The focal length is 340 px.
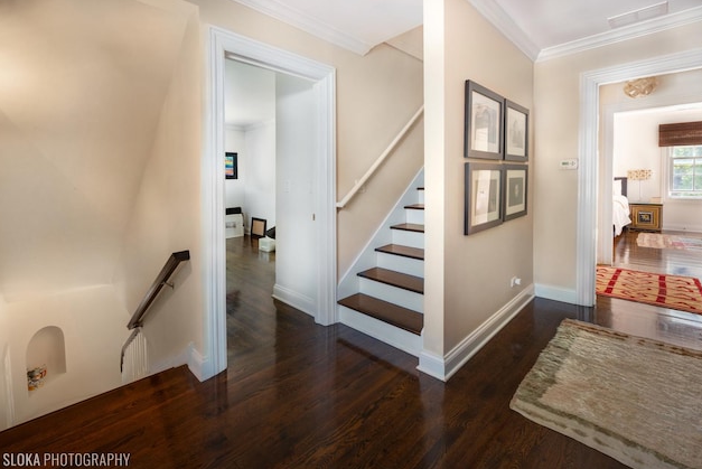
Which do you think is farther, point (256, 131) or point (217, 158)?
point (256, 131)

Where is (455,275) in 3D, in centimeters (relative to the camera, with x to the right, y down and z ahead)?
(67, 27, 221)

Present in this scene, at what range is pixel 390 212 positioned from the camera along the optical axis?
345 cm

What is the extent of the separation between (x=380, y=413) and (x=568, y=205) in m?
2.81

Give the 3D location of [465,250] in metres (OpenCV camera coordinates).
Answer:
(0.77, 0.11, 2.31)

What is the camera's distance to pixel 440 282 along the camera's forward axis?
2117 millimetres

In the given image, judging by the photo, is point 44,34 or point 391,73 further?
point 391,73

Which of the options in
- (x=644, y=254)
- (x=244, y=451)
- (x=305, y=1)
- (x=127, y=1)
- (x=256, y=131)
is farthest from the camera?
(x=256, y=131)

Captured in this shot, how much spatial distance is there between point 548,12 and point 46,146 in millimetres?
3743

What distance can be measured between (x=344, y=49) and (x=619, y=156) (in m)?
7.98

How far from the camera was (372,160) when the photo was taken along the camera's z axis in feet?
10.5

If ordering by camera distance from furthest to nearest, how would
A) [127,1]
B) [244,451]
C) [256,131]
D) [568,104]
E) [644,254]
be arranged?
[256,131] → [644,254] → [568,104] → [127,1] → [244,451]

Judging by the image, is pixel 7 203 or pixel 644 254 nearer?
pixel 7 203

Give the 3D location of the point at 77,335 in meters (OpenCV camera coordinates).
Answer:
(-3.04, 1.12, 3.82)

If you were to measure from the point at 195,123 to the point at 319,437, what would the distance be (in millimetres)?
1896

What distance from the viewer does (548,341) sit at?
2.57 meters

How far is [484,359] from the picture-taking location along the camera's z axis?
7.67ft

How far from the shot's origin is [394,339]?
2.54m

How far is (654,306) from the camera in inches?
127

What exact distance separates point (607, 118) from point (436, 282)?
407 centimetres

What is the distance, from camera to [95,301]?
3829 millimetres

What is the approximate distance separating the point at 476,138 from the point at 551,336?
1642mm

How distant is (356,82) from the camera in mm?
2969
